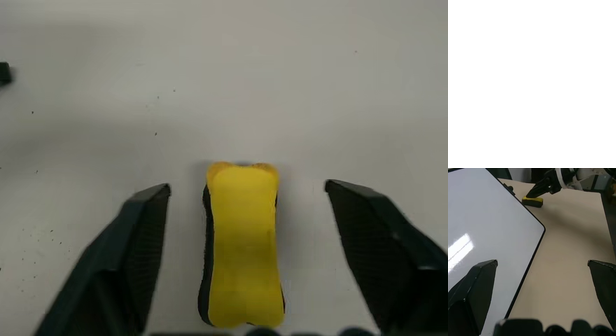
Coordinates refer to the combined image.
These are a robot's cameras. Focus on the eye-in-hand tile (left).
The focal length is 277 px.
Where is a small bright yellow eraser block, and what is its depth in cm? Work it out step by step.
Position in the image: (241, 245)
Edges: (205, 245), (275, 245)
Size in the image = 275 - 205 = 70 px
Physical size ≈ 3.4 cm
Distance from the camera = focal length * physical size / size in the image = 277 * 3.4 / 70 = 13.5 cm
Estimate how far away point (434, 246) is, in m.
0.064
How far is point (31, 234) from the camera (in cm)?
13.5
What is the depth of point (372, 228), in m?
0.074
